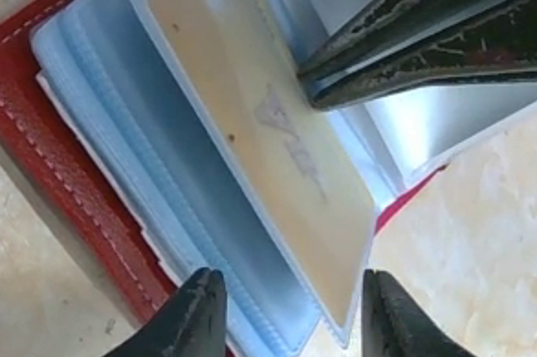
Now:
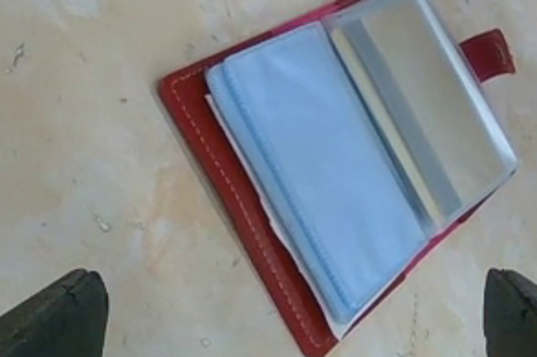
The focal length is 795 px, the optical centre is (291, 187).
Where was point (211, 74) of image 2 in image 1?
[43, 35]
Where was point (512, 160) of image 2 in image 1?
hidden
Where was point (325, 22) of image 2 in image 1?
out of view
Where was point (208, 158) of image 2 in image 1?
[49, 180]
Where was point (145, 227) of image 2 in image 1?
out of view
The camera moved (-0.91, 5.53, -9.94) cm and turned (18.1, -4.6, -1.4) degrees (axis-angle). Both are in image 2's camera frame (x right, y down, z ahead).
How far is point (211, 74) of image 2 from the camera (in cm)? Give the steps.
Match in image 1: (43, 35)
Lens distortion: small
Without the rotation = (43, 35) rotated by (-18.1, 4.6, 1.4) degrees = (115, 284)
Shift in y = 284 - 74 = 210 px
Pixels from centre = 284 - 187 = 97 px
Depth = (focal length × move down - pixels from centre × move ahead) / shift = (795 × 5.53 - 97 × (-9.94)) / 210 = (4396.35 - (-964.18)) / 210 = 5360.53 / 210 = 25.5 cm
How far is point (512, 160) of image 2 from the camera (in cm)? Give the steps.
Match in image 1: hidden, so can't triangulate
Depth ≈ 34.7 cm
